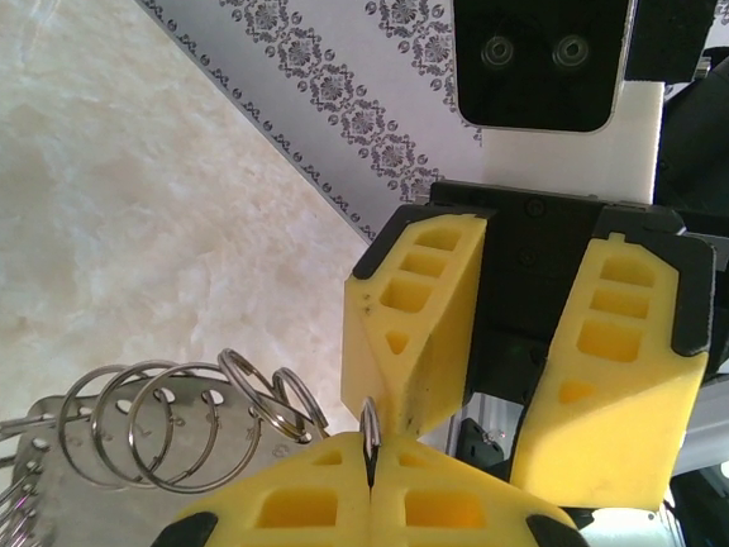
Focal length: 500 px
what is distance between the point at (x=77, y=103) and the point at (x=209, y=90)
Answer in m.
0.180 metres
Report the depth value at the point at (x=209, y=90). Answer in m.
0.582 metres
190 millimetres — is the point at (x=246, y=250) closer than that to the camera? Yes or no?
no
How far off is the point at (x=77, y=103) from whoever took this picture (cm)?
42.9 centimetres
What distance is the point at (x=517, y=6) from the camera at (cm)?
12.5 centimetres
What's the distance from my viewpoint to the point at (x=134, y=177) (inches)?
16.9 inches
